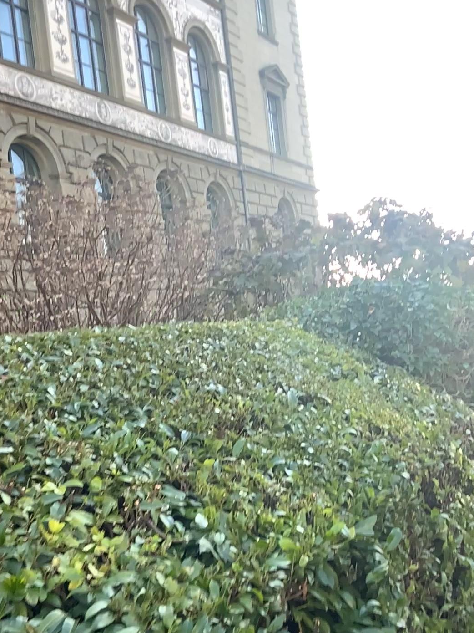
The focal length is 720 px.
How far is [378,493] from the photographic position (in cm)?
238

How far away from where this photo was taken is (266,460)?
232cm

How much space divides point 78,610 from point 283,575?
1.96 feet

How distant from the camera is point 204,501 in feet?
6.38

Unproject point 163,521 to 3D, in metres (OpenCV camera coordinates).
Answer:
(-0.18, 0.50, 1.77)

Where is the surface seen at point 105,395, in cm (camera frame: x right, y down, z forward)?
(-44, 27, 248)

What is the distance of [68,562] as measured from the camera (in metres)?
1.53

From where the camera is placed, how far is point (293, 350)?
365cm

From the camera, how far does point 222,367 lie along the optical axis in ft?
10.5

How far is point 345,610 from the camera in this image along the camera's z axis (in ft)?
6.53

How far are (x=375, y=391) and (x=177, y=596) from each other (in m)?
2.08

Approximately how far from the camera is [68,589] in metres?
1.47

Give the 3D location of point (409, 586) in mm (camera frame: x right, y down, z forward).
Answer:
(612, 958, 2504)

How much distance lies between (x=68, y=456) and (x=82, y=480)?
10 cm

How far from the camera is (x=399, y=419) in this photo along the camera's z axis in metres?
3.17
